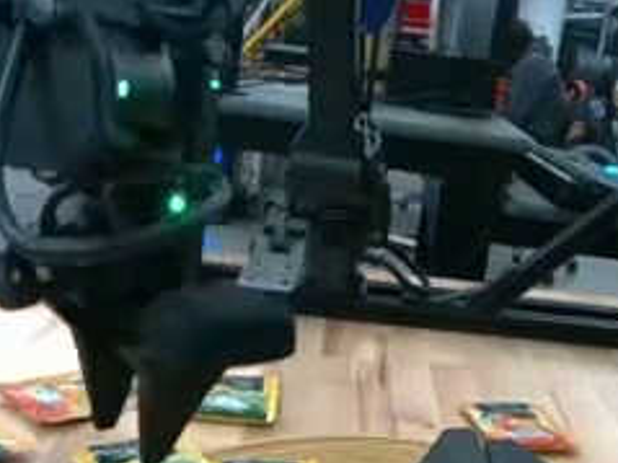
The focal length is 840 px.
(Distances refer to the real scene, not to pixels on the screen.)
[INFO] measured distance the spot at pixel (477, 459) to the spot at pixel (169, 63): 30 centimetres.
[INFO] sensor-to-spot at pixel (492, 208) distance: 114 centimetres.
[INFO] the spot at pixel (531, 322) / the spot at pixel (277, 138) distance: 33 centimetres.
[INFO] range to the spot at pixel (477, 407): 60 centimetres.
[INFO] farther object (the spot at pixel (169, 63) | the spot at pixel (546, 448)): The spot at pixel (546, 448).
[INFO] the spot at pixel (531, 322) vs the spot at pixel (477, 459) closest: The spot at pixel (477, 459).
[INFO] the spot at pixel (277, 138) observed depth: 92 centimetres.
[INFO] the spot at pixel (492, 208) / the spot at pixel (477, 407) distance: 58 centimetres.
